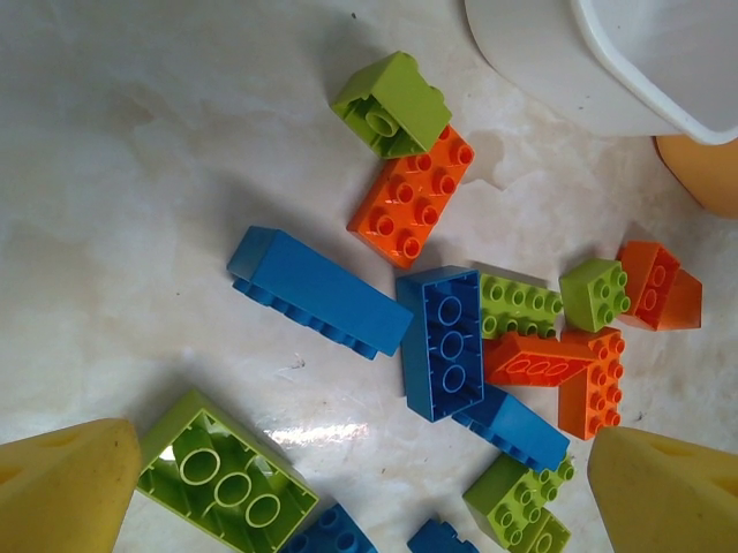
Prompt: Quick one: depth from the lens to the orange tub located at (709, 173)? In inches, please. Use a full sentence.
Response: The distance from the camera to the orange tub located at (709, 173) is 11.1 inches.

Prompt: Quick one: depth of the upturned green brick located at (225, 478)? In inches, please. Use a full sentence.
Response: The upturned green brick located at (225, 478) appears at a camera distance of 6.1 inches.

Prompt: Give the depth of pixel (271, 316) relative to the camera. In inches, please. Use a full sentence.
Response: The distance between the lens and pixel (271, 316) is 7.1 inches.

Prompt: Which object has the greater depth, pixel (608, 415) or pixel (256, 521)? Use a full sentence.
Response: In terms of distance to the camera, between pixel (608, 415) and pixel (256, 521) the larger belongs to pixel (608, 415).

